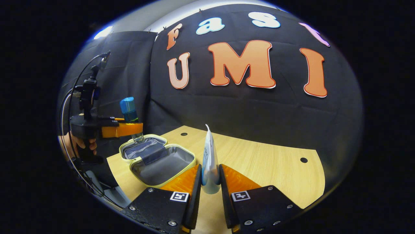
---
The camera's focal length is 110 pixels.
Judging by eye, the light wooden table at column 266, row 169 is 37.2cm from the camera.
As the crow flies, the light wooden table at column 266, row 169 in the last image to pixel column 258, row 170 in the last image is 4.0cm.
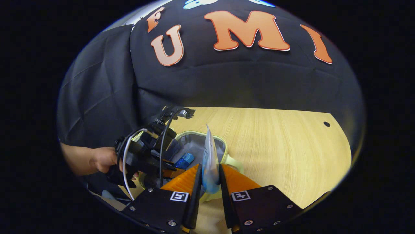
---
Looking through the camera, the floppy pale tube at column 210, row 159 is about 10.8cm away.
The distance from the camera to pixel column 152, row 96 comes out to 74.2cm.
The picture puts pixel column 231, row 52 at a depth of 36.9cm.
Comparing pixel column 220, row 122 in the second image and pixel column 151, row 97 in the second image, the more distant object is pixel column 151, row 97 in the second image.
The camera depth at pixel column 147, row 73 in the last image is 61.1cm.
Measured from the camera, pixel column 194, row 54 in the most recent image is 42.9cm away.
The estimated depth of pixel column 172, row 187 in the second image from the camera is 7.6cm.
